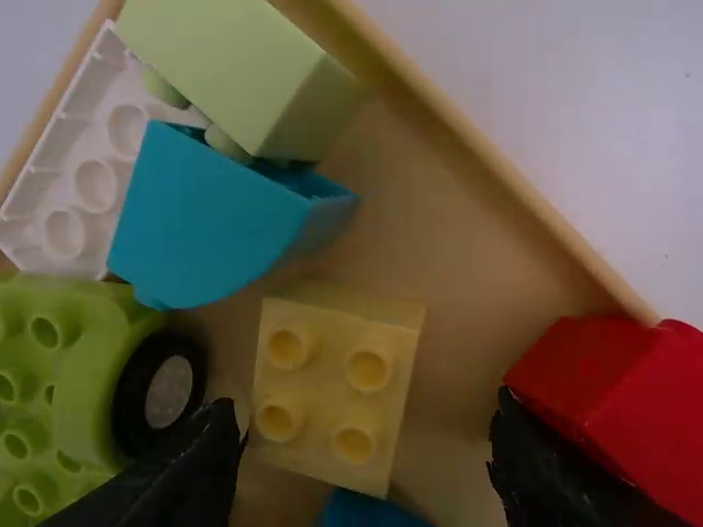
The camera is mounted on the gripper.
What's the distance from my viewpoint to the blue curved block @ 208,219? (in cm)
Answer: approx. 7.4 cm
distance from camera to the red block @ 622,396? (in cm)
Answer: approx. 6.4 cm
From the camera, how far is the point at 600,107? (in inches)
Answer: approx. 3.3 in
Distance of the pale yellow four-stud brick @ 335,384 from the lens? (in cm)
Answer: approx. 8.6 cm
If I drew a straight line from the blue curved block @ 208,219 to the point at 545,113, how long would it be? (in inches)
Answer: approx. 2.8 in
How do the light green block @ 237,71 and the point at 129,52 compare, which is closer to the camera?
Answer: the light green block @ 237,71
